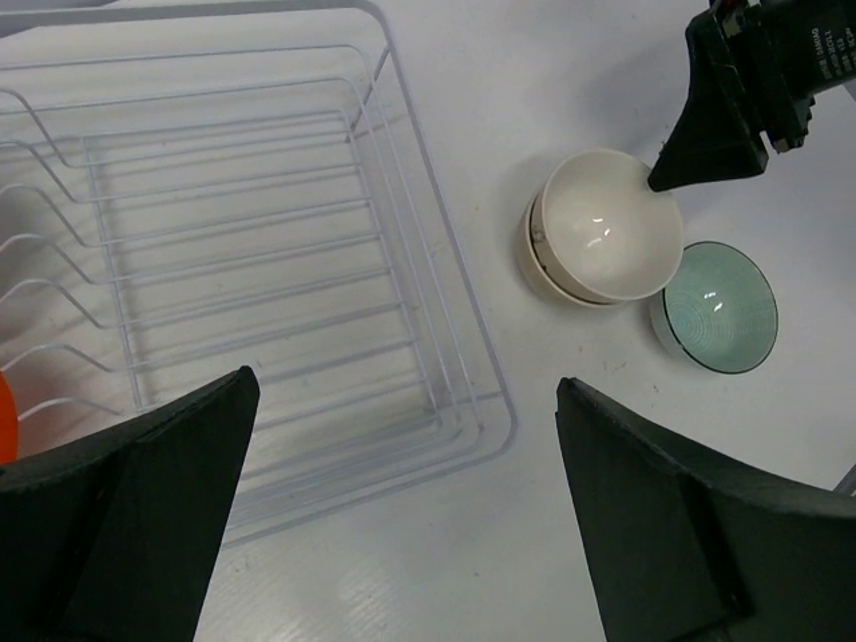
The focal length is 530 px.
- Moving sideways at a steady speed, the teal bowl at 714,317 would exit the picture quickest by heading which way, right or left? Return JSON.
- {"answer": "right"}
- Would turning the camera to the right make the rack at 221,207 drift toward the edge of the frame? Return JSON.
- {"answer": "yes"}
